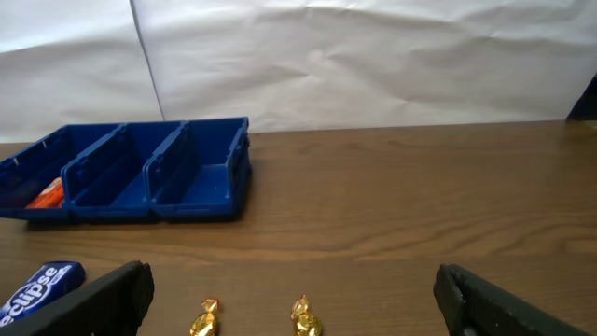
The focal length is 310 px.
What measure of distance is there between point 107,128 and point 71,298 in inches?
18.70

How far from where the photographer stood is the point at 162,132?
463mm

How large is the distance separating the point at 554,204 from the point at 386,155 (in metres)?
0.23

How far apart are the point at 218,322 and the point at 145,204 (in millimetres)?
167

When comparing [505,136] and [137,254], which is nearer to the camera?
[137,254]

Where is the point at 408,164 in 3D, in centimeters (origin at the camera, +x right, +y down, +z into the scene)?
(17.7, -1.0, 48.5)

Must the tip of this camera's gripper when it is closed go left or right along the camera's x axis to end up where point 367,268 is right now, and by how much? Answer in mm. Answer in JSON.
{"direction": "right", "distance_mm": 72}

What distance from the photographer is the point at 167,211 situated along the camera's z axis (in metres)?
0.36

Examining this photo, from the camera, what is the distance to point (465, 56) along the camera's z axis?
0.53 metres

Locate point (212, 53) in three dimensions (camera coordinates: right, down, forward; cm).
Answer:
(-14.2, -19.7, 51.2)

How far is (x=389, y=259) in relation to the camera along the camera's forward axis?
321mm

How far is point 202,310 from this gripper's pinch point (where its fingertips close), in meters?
0.22

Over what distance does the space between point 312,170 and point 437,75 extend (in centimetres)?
28.9

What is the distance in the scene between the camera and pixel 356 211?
391mm

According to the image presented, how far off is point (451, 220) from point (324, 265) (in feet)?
0.56

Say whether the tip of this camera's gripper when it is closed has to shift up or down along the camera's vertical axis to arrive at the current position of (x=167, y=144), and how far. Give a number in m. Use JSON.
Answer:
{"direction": "up", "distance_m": 0.064}

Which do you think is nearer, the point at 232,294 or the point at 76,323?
the point at 76,323

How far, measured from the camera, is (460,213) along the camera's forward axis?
378mm

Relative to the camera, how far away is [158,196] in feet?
1.17

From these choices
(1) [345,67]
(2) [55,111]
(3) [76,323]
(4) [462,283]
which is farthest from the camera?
(2) [55,111]

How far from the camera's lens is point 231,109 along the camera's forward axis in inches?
22.24

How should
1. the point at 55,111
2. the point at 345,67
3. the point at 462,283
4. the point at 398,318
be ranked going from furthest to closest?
the point at 55,111
the point at 345,67
the point at 398,318
the point at 462,283

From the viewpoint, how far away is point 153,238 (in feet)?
1.20

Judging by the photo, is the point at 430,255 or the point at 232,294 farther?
the point at 430,255

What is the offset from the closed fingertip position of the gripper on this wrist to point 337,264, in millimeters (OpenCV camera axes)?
(41, 66, 217)

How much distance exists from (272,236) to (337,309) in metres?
0.12

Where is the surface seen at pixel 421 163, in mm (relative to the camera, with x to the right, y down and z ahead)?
(198, -11, 486)
